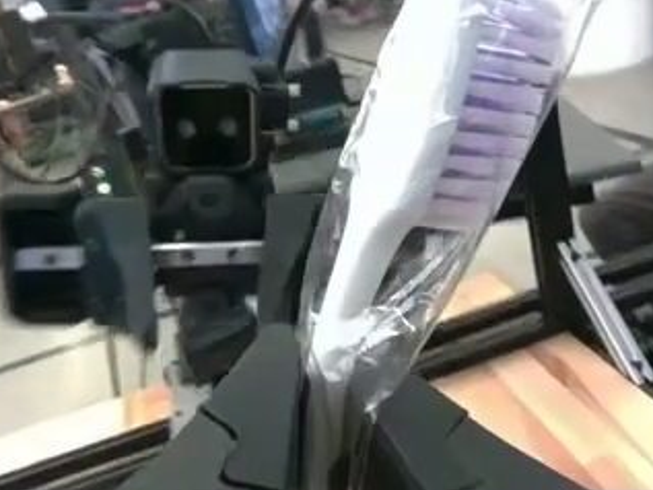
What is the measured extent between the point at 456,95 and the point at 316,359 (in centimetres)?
3.9

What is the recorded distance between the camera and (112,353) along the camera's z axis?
2788mm

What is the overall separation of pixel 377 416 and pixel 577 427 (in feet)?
2.049

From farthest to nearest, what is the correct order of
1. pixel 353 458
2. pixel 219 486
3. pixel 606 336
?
pixel 606 336
pixel 353 458
pixel 219 486

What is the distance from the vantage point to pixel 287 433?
2.80 inches

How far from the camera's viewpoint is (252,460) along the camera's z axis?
0.211 feet

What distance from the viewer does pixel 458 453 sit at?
2.67 inches

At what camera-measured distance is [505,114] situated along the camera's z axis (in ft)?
0.303

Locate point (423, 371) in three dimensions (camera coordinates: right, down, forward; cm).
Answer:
(10.3, 13.9, 74.7)

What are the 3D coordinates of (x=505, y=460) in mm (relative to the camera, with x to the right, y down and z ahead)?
(17, 21, 67)

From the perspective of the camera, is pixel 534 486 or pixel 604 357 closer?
pixel 534 486

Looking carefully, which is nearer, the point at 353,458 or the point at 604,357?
the point at 353,458

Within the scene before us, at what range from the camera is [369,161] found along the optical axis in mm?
92

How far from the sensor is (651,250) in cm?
83.3

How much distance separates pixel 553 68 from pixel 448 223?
0.081 feet

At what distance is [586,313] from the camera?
29.45 inches

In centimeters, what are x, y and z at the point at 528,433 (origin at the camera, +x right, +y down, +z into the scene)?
(18.6, 17.7, 65.0)

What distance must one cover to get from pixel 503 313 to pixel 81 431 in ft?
1.696

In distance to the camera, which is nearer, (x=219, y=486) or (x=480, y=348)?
(x=219, y=486)

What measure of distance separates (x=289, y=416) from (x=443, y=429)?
17 millimetres

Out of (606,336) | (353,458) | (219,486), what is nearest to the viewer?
(219,486)

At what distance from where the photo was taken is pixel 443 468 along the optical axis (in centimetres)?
6.5

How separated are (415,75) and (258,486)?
0.056m
